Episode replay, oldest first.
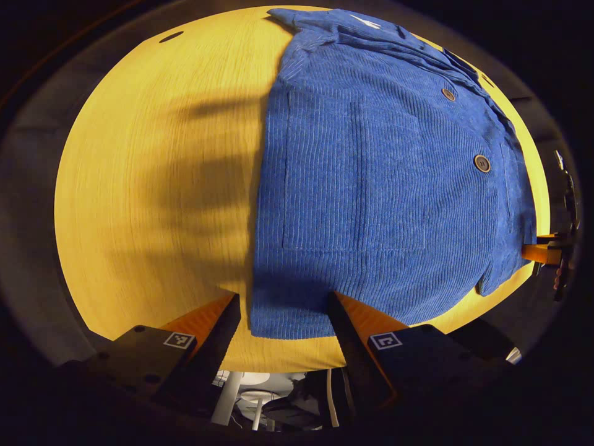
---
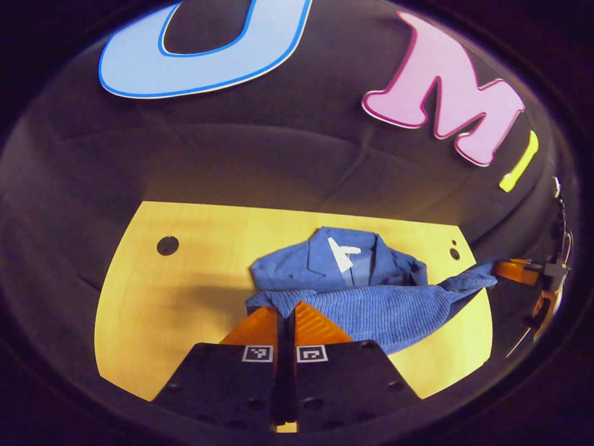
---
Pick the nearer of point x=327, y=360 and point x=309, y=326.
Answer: point x=327, y=360
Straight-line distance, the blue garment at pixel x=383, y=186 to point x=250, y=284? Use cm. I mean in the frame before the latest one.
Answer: 13.2
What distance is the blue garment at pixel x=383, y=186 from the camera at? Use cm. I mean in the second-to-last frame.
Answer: 13.6
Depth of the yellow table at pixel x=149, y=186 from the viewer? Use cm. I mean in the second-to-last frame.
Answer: 13.2
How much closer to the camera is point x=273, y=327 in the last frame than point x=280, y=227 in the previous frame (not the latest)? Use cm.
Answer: 3.9
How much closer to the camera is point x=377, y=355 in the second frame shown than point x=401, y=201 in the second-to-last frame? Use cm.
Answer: 7.8
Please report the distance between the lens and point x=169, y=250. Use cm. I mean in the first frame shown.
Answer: 13.8
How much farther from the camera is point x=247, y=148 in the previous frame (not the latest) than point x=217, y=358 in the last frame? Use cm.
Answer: 7.3
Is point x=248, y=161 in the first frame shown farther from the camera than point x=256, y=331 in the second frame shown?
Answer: yes
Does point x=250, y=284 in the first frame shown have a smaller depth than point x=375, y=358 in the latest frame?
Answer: no
